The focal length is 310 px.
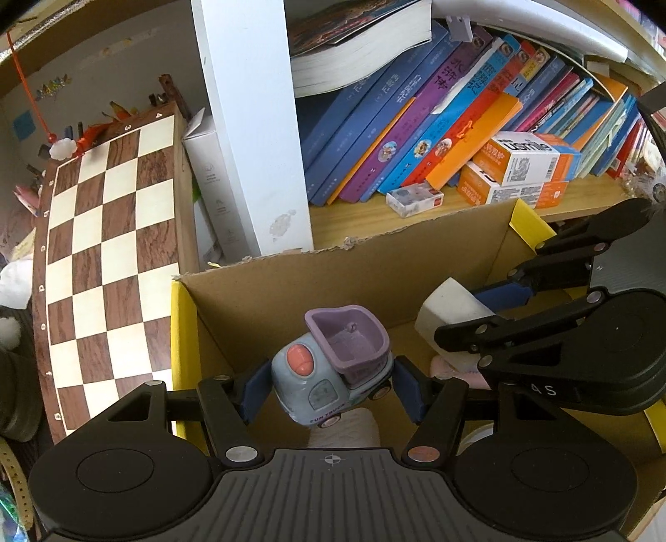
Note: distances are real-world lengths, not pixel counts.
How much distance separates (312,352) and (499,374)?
0.08 meters

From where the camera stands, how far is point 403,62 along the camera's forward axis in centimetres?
21.5

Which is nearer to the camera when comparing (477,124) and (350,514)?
(350,514)

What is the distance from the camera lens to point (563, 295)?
16.3 centimetres

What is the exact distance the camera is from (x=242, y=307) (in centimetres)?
18.2

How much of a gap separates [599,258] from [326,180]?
0.24m

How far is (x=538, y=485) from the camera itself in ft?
0.14

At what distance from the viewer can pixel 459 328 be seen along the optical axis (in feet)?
0.53

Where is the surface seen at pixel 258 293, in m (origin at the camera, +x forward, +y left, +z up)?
(0.178, 0.044, -0.003)

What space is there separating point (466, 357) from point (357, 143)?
0.679 ft

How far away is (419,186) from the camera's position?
30.6cm

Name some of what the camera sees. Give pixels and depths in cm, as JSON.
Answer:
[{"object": "grey-blue toy truck", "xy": [333, 367], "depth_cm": 12.1}, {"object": "chessboard", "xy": [108, 267], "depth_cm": 16.7}, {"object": "white shelf post", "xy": [254, 124], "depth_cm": 14.8}, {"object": "cardboard box", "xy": [366, 267], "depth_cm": 19.1}]

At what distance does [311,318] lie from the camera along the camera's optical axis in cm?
13.4

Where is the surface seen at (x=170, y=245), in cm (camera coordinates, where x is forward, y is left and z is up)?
(17.3, 10.2, 2.6)

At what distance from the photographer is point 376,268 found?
195 mm

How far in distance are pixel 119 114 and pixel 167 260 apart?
0.848 feet

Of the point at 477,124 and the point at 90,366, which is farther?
the point at 477,124

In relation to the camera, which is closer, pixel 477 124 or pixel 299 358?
pixel 299 358
